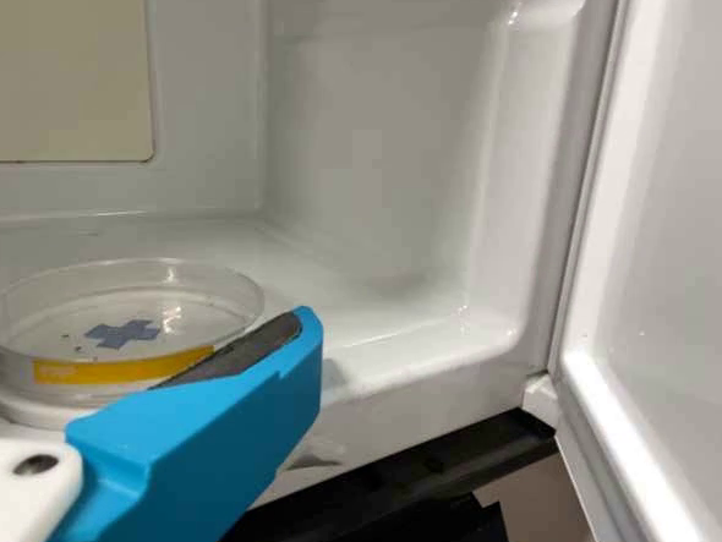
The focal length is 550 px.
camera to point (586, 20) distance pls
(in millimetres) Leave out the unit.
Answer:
187
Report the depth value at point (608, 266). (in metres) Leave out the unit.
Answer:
0.194
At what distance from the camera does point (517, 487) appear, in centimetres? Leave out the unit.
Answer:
22.7
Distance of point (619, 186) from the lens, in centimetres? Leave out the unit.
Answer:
18.6
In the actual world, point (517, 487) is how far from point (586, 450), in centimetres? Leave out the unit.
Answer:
5.4
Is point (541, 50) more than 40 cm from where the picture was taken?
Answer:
No.
